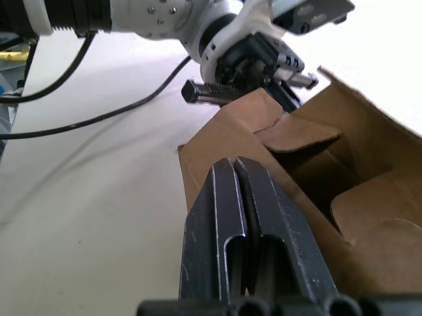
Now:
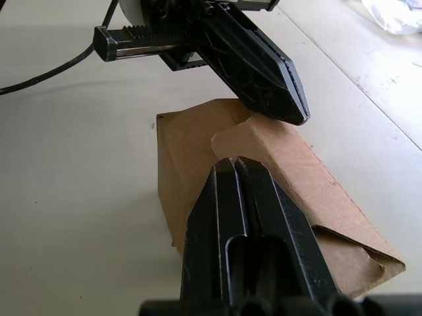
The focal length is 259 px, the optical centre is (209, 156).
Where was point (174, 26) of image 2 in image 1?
moved
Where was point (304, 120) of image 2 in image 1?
moved
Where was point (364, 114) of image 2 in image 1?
[393, 104]
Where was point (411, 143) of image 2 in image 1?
out of view
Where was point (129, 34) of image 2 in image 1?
moved
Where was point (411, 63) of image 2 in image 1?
out of view
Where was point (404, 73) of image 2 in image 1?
out of view
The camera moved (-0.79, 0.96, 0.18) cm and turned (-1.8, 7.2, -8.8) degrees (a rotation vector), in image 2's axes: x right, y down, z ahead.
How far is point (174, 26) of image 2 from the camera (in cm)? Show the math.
Same point in image 1: it moved, so can't triangulate
Depth ≈ 12.4 cm
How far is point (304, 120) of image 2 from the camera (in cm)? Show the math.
Same point in image 1: it moved, so can't triangulate
Depth ≈ 11.0 cm
